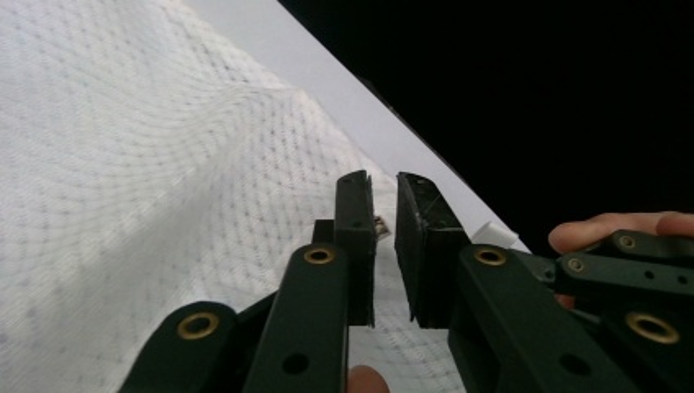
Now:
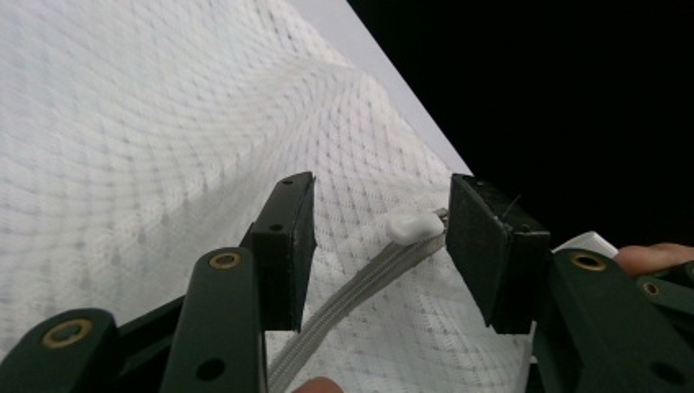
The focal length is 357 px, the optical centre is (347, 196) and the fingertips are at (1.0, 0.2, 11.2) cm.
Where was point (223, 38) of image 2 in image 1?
[159, 81]
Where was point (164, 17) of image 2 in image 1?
[97, 74]
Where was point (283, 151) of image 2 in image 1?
[215, 181]
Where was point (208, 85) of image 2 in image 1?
[145, 130]
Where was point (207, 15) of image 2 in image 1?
[140, 63]
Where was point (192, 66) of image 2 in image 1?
[128, 115]
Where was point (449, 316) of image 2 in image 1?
[389, 315]
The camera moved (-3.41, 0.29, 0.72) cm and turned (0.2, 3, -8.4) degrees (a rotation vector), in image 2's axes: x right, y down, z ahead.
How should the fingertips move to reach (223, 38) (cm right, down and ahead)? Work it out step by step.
Match in image 1: (159, 81)
Lens distortion: small
Without the rotation = (159, 81) rotated by (-0.2, -3, 8.4) degrees = (154, 51)
Disparity in x = 154 - 223 = -69 px
Pixels from centre = 154 - 347 = -193 px
Depth = (focal length * move right - pixels from centre * move ahead) / disparity = (357 * (-3.41) - (-193) * 0.72) / (-69) = (-1217.37 - (-138.96)) / (-69) = -1078.41 / (-69) = 15.6 cm
Right of the camera = (x - centre x) * depth / focal length = (223 - 347) * 15.6 / 357 = -5.4 cm
Down from the camera = (y - centre y) * depth / focal length = (38 - 196) * 15.6 / 357 = -6.9 cm
Offset = (right, down, depth) - fingertips = (-5.4, -6.9, 15.6) - (1.0, 0.2, 11.2) = (-6.4, -7.1, 4.4) cm
Would closing now pinch that exact spot? no
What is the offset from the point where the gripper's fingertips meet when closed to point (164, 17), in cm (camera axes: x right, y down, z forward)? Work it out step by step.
Match in image 1: (97, 74)
Lens distortion: small
Without the rotation = (97, 74) rotated by (-0.2, -3, 8.4) degrees = (90, 33)
Disparity in x = 90 - 164 = -74 px
Pixels from centre = 90 - 347 = -257 px
Depth = (focal length * move right - pixels from centre * move ahead) / disparity = (357 * (-3.41) - (-257) * 0.72) / (-74) = (-1217.37 - (-185.04)) / (-74) = -1032.33 / (-74) = 14.0 cm
Right of the camera = (x - centre x) * depth / focal length = (164 - 347) * 14.0 / 357 = -7.2 cm
Down from the camera = (y - centre y) * depth / focal length = (17 - 196) * 14.0 / 357 = -7.0 cm
Offset = (right, down, depth) - fingertips = (-7.2, -7.0, 14.0) - (1.0, 0.2, 11.2) = (-8.2, -7.2, 2.8) cm
Would closing now pinch that exact spot? no
